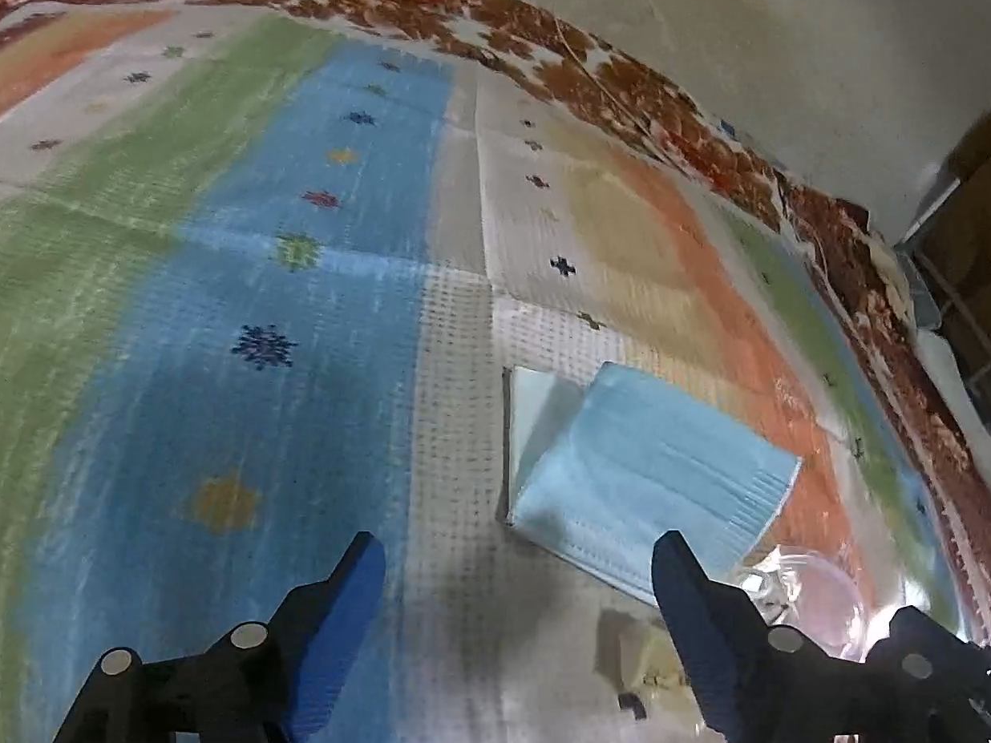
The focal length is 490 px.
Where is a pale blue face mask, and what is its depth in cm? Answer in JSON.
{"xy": [620, 463], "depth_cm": 16.2}
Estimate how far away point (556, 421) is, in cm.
20.4
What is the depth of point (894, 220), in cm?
95.5
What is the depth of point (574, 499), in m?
0.17
